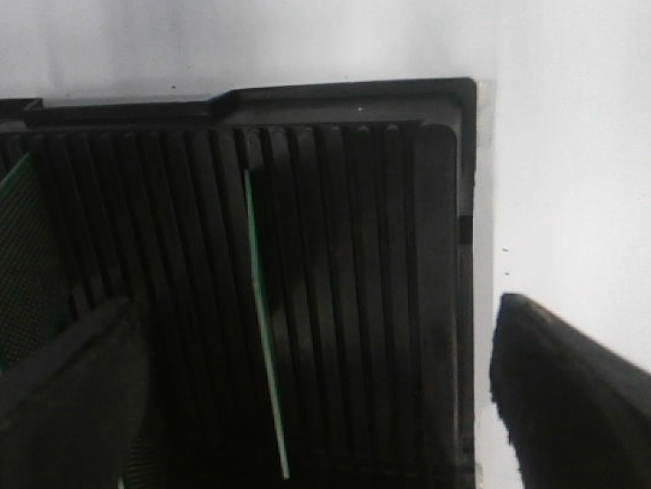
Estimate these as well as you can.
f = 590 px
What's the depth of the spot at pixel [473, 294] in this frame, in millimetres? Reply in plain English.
The distance from the camera to the spot at pixel [473, 294] is 236 millimetres.
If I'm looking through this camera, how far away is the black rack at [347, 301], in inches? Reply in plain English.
The depth of the black rack at [347, 301] is 8.7 inches.
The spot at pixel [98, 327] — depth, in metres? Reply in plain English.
The z-distance from the camera to the spot at pixel [98, 327] is 0.098 metres.
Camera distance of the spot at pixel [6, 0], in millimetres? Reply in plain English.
The camera is separated from the spot at pixel [6, 0] by 235 millimetres.
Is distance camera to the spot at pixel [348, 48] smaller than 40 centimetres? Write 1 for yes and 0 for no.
1
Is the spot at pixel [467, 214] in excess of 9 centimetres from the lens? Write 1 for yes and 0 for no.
1
